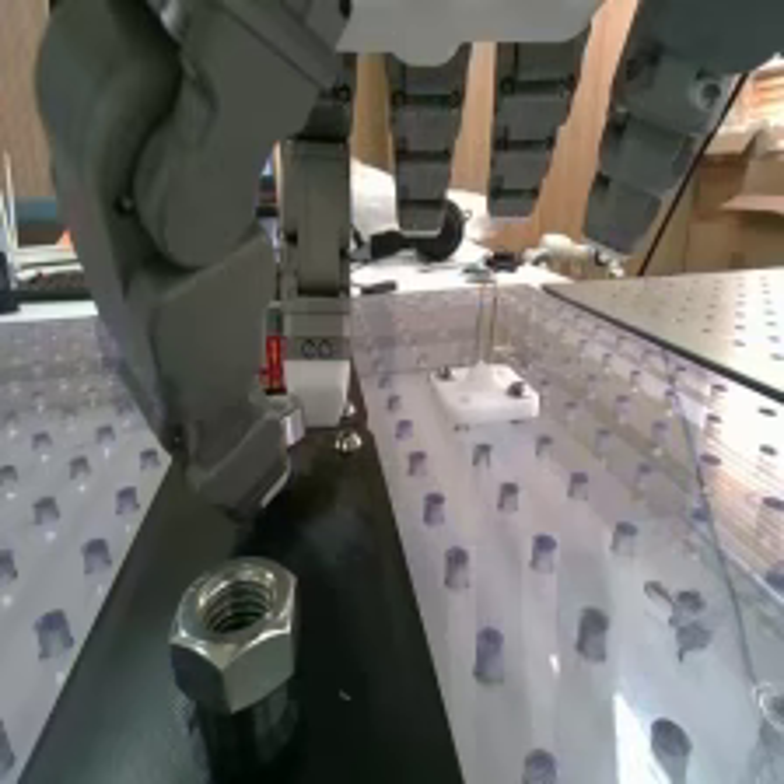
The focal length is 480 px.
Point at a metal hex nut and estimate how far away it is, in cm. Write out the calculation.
Pixel: (232, 642)
Edge pixels: (173, 635), (295, 635)
Apparent span = 295 - 173 = 122 px
Physical span ≈ 1.9 cm
Distance = focal length · physical span / apparent span = 480 · 1.9 / 122 = 7.5 cm
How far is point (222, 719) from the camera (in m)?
0.075
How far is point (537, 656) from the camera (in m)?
0.100
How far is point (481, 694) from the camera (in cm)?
9.4
